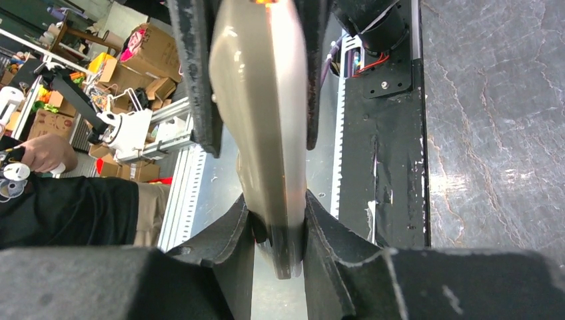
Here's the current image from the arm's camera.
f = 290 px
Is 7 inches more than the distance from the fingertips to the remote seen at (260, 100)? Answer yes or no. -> Yes
